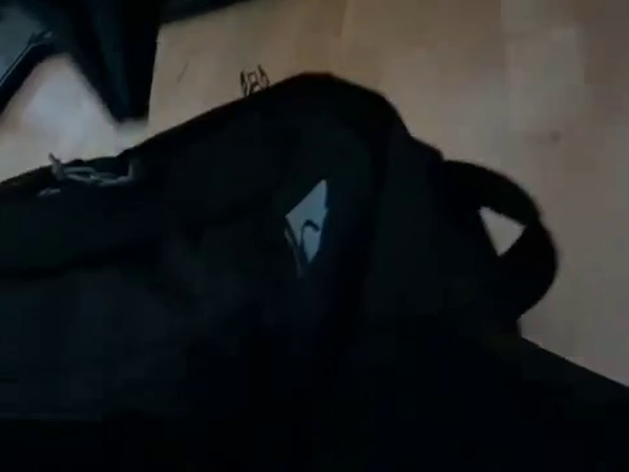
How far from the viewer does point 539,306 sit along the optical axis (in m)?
0.210

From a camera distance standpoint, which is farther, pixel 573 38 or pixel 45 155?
pixel 45 155

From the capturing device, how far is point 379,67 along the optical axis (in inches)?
13.49

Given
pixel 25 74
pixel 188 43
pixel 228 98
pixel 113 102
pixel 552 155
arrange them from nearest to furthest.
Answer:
pixel 113 102, pixel 552 155, pixel 228 98, pixel 188 43, pixel 25 74

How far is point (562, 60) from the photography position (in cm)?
28.6

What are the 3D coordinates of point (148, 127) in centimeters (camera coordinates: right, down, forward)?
(-16.3, -10.6, 40.8)

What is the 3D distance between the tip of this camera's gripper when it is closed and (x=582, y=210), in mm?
184

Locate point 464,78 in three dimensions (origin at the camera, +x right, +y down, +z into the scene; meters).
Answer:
(0.106, -0.112, 0.307)

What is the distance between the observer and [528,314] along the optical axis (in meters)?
0.209

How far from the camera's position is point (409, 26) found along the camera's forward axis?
0.358m

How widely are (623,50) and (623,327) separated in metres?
0.185

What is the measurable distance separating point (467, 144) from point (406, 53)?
0.113 m

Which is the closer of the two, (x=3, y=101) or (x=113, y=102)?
(x=113, y=102)

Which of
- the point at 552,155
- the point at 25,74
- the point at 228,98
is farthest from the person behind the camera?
the point at 25,74

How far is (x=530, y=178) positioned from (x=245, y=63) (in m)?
0.285

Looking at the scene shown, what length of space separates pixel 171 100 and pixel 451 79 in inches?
10.59

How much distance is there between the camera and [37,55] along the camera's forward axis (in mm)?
602

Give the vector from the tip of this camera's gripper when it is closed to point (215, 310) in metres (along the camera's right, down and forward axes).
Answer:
(-0.053, 0.016, 0.094)

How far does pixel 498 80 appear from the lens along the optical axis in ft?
0.969

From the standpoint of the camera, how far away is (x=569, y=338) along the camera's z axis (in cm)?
20.0

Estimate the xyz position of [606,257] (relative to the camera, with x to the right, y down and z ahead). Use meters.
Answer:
(0.143, 0.011, 0.213)

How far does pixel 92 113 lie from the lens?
1.516ft

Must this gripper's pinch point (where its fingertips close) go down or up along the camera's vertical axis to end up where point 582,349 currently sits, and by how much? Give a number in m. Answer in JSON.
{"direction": "down", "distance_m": 0.031}

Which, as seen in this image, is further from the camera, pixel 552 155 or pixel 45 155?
pixel 45 155

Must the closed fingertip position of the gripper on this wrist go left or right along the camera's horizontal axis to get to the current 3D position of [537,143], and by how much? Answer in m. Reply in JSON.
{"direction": "right", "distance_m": 0.128}

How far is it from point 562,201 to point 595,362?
0.087 metres

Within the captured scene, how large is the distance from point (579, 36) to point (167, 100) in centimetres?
35.4
